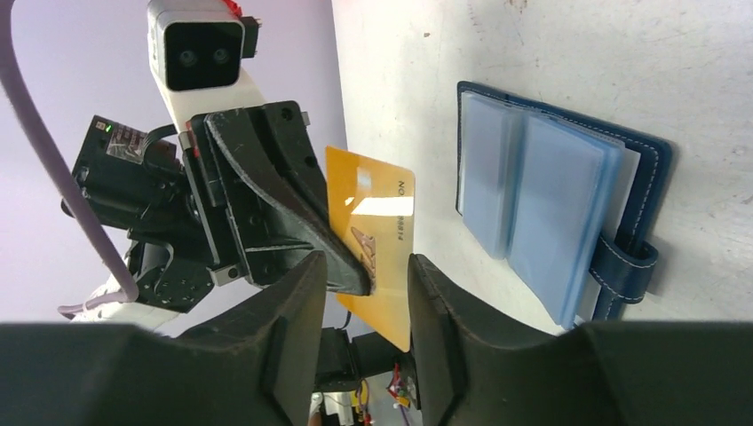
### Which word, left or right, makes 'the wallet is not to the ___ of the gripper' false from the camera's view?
right

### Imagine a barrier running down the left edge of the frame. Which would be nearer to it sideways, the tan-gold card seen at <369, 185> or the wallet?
the tan-gold card

